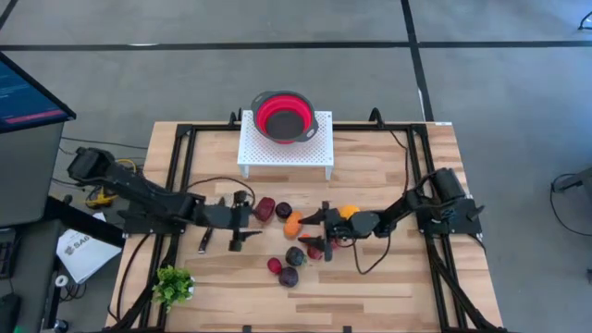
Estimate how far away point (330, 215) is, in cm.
82.8
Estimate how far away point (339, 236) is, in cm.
86.2
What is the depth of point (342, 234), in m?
0.859
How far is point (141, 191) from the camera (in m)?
0.726
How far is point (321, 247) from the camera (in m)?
0.836
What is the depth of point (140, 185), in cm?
72.5
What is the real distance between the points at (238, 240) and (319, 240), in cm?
23.5
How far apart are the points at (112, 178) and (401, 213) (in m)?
0.708
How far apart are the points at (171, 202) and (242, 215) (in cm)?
18.9
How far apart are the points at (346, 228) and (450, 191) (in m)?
0.307
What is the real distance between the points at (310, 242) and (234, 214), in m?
0.235
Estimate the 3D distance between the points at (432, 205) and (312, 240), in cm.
34.0
